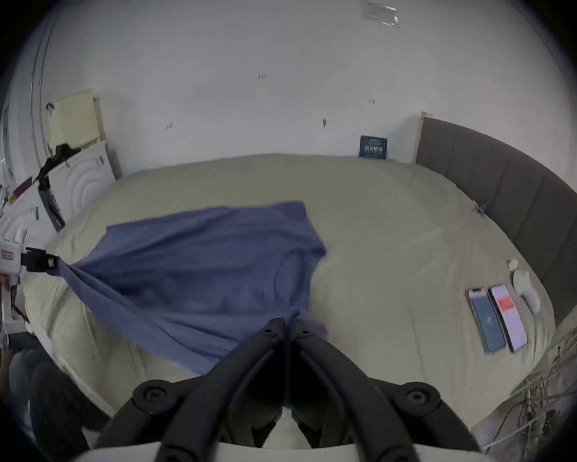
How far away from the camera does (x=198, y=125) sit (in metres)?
0.97

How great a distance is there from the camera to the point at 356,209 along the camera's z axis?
0.46m

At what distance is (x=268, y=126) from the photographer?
0.99 m

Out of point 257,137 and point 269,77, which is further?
point 257,137

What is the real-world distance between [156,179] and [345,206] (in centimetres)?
85.3

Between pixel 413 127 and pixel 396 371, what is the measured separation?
127.9 cm

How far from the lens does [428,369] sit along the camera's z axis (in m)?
0.16

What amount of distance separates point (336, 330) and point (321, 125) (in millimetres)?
1063

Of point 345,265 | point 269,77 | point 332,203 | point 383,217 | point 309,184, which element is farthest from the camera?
point 269,77

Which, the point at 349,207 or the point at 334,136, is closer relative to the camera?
the point at 349,207

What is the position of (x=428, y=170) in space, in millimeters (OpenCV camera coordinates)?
(749, -337, 787)

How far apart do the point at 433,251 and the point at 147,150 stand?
1688 millimetres

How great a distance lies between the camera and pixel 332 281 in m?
0.29

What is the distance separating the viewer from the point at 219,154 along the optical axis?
3.599 feet

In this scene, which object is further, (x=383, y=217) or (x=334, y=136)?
(x=334, y=136)

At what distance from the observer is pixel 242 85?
0.84 metres

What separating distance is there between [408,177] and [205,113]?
1.16 m

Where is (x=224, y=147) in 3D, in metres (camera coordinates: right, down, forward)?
(-0.406, -0.531, 1.068)

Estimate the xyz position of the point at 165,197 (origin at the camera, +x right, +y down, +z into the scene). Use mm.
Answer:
(-424, -120, 551)

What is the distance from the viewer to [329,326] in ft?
0.75

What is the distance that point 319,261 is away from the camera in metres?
0.32

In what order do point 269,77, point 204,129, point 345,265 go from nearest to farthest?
1. point 345,265
2. point 269,77
3. point 204,129

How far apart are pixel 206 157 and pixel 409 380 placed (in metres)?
1.37
